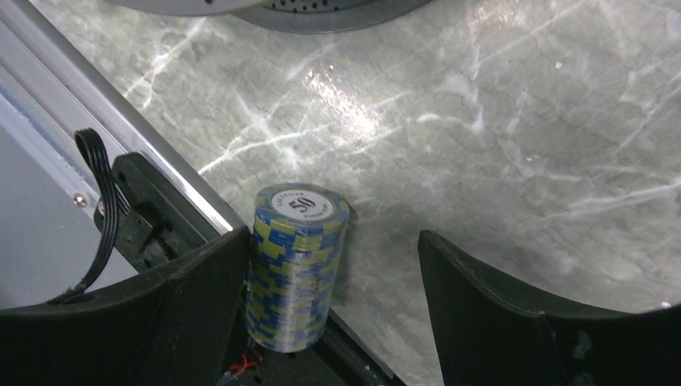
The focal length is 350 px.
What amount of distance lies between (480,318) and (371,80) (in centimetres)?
9.7

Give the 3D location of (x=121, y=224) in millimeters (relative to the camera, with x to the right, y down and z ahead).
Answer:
(-133, 20, 204)

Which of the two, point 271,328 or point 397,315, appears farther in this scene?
point 397,315

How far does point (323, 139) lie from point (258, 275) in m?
0.065

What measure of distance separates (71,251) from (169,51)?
19.3cm

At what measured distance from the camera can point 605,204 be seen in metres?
0.122

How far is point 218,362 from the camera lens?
0.113 meters

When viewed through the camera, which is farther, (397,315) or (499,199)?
(397,315)

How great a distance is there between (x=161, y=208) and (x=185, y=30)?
0.317 feet

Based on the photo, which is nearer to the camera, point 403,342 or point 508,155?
point 508,155

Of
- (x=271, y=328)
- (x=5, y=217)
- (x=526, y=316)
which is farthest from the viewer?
(x=5, y=217)

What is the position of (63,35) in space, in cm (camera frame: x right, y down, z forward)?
(-16.4, -9.0, 20.0)

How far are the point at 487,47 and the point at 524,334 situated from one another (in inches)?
3.84

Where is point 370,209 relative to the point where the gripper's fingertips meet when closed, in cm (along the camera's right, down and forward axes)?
(1.7, -1.0, 1.0)

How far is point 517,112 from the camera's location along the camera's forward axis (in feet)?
0.405

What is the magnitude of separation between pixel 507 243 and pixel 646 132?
5.9 cm

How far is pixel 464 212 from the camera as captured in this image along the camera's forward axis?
0.467 feet

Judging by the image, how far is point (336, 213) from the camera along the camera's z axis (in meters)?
0.145

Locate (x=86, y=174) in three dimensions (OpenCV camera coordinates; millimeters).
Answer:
(-171, -11, 226)

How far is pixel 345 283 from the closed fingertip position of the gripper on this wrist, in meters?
0.041

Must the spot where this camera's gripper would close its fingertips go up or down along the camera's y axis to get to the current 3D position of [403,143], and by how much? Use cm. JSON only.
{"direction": "up", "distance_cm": 3.8}

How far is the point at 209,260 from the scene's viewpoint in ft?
0.345

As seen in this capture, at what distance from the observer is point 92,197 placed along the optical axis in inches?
9.09

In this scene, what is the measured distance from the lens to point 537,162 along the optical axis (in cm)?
12.6

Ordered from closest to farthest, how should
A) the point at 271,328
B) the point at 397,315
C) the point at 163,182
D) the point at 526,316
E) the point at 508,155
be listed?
the point at 526,316 < the point at 508,155 < the point at 271,328 < the point at 397,315 < the point at 163,182

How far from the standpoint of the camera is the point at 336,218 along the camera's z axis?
142 mm

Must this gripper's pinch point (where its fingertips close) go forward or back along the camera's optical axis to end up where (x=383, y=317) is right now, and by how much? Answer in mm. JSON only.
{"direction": "forward", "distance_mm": 26}
